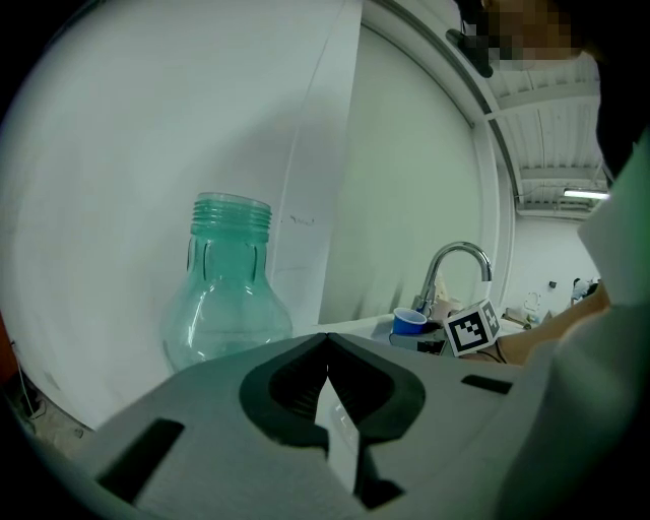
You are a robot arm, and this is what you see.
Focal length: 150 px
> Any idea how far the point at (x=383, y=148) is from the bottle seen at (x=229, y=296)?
63.2 centimeters
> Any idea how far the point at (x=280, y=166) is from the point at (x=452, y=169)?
109.6 centimeters
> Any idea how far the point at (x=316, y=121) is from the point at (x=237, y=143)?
15.1 centimeters
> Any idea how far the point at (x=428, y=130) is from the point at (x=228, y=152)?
97.2 centimeters
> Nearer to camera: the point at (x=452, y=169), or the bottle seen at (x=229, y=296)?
the bottle seen at (x=229, y=296)
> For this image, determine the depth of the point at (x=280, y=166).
22.3 centimeters
